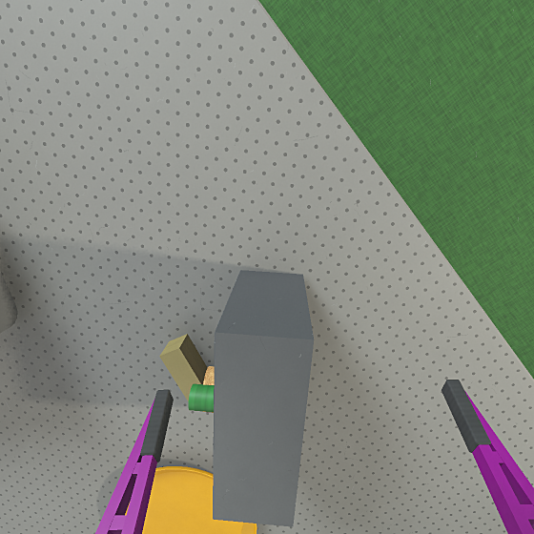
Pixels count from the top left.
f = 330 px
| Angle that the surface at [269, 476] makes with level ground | 0° |
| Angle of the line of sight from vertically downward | 18° |
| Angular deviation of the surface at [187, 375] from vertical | 90° |
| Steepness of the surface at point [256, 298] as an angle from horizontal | 90° |
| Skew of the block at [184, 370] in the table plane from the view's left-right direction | 65° |
